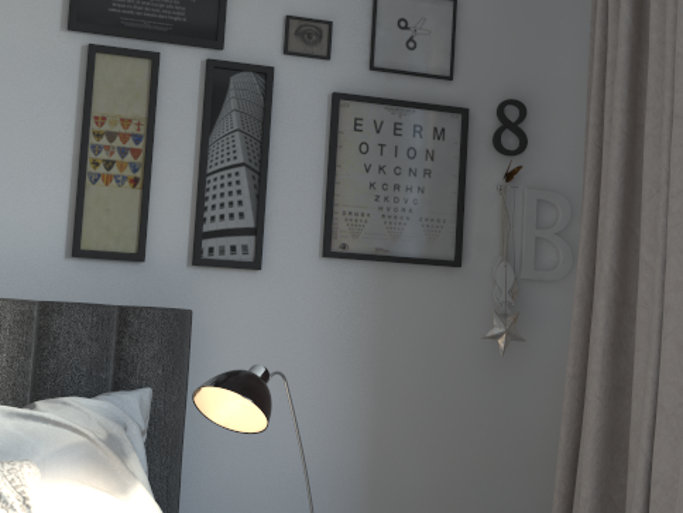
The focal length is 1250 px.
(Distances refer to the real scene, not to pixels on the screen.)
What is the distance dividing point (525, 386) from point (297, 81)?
98 cm

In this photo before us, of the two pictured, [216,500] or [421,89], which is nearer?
[216,500]

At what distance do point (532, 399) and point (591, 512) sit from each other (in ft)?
1.81

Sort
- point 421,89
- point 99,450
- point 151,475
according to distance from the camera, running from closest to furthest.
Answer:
1. point 99,450
2. point 151,475
3. point 421,89

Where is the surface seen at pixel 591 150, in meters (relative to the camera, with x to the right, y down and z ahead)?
(0.61, -0.26, 2.99)

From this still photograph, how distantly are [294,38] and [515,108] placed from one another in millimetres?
618

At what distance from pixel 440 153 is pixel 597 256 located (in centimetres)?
53

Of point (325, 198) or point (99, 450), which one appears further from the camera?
point (325, 198)

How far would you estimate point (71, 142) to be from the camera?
9.81 ft

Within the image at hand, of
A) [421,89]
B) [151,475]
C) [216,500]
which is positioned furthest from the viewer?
[421,89]

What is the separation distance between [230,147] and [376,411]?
75cm

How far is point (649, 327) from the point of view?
8.81 feet

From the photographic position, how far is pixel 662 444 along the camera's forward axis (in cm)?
255

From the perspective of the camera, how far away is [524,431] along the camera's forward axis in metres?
3.24

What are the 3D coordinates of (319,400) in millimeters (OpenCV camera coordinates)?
(-52, 354, 3108)

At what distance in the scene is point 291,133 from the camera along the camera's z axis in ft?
10.3

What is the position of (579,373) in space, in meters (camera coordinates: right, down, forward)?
(0.57, 0.28, 2.95)

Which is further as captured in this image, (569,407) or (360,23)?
(360,23)

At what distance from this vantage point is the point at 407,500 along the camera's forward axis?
315 cm

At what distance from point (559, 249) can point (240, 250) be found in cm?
85

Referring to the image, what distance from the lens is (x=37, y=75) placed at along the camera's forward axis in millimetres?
2981

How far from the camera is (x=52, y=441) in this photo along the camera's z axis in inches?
101

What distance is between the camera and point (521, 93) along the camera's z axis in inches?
130
